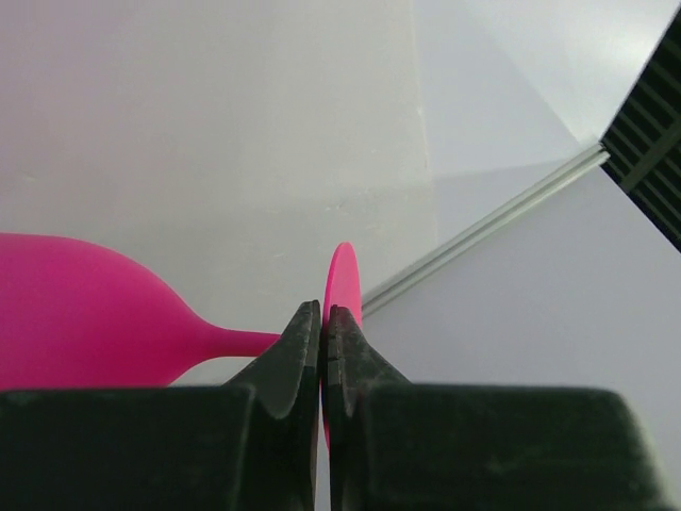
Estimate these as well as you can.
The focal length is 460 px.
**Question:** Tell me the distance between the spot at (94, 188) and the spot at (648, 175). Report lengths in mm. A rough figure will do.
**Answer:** approximately 3008 mm

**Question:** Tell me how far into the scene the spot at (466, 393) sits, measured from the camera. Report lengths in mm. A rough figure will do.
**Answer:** approximately 34 mm

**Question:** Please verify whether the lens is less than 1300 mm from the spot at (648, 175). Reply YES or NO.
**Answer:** NO

